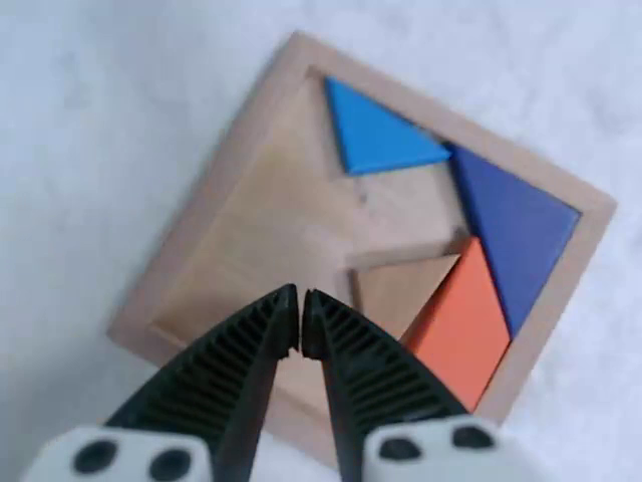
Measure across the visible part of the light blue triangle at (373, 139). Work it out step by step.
True size ≈ 2.5 cm
Edges: (353, 174), (391, 110)
Apparent size = sqrt((391 - 353)^2 + (174 - 110)^2) = 74 px
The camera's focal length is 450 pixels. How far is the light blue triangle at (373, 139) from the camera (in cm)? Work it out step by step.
Depth = focal length * true size / apparent size = 450 * 2.5 / 74 = 15.2 cm
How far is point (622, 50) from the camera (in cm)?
16.7
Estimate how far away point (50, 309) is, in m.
0.155
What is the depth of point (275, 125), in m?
0.161
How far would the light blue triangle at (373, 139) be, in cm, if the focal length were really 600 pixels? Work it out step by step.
Depth = focal length * true size / apparent size = 600 * 2.5 / 74 = 20.3 cm
